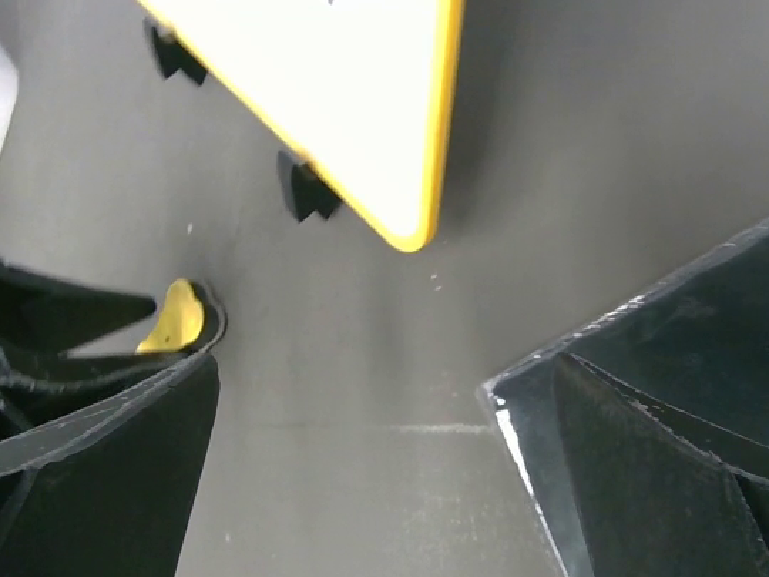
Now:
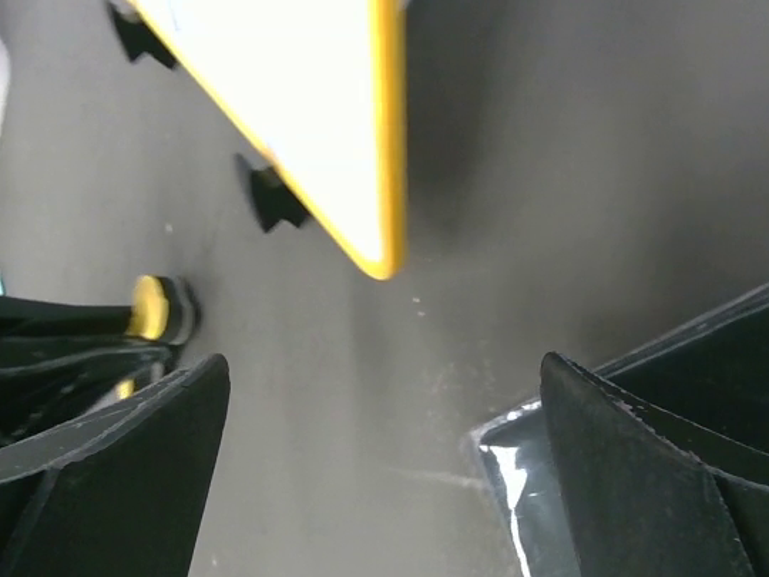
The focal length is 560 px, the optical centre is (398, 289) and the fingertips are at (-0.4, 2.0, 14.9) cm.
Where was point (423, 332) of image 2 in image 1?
[439, 303]
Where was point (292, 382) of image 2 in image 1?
[312, 359]
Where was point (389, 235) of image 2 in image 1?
[427, 206]
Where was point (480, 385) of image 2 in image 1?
[492, 342]
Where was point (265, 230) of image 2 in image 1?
[298, 219]
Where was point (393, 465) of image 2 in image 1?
[408, 424]
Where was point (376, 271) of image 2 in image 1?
[407, 244]
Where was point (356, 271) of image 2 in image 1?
[385, 249]
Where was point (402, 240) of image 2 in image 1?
[436, 212]
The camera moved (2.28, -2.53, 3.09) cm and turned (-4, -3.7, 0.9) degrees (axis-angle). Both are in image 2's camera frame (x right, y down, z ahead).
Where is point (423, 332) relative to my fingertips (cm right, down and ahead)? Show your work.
Match in image 1: (439, 303)
Lens distortion: small
Without the rotation = (439, 303) rotated by (4, 3.7, -0.9) degrees = (476, 263)
Shift in y = 263 − 332 = -69 px
Pixels from centre = 263 − 289 = -26 px
Depth = (focal length × move down − pixels from centre × move ahead) ÷ shift = (560 × (-2.53) − (-26) × 3.09) ÷ (-69) = (-1416.8 − (-80.34)) ÷ (-69) = -1336.46 ÷ (-69) = 19.4 cm
Right of the camera = (x − centre x) × depth ÷ focal length = (423 − 398) × 19.4 ÷ 560 = 0.9 cm
Down from the camera = (y − centre y) × depth ÷ focal length = (332 − 289) × 19.4 ÷ 560 = 1.5 cm
Offset = (right, down, depth) − fingertips = (0.9, 1.5, 19.4) − (-0.4, 2.0, 14.9) = (1.3, -0.5, 4.5) cm
Would closing now pinch that exact spot? no
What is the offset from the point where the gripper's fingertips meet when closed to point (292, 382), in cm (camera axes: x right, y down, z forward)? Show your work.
Match in image 1: (312, 359)
Lens distortion: small
Without the rotation = (312, 359) rotated by (4, 3.7, -0.9) degrees = (350, 320)
Shift in y = 320 − 382 = -62 px
Pixels from centre = 320 − 289 = 31 px
Depth = (focal length × move down − pixels from centre × move ahead) ÷ shift = (560 × (-2.53) − 31 × 3.09) ÷ (-62) = (-1416.8 − 95.79) ÷ (-62) = -1512.59 ÷ (-62) = 24.4 cm
Right of the camera = (x − centre x) × depth ÷ focal length = (292 − 398) × 24.4 ÷ 560 = -4.6 cm
Down from the camera = (y − centre y) × depth ÷ focal length = (382 − 289) × 24.4 ÷ 560 = 4.1 cm
Offset = (right, down, depth) − fingertips = (-4.6, 4.1, 24.4) − (-0.4, 2.0, 14.9) = (-4.2, 2.1, 9.5) cm
Would closing now pinch that exact spot? no
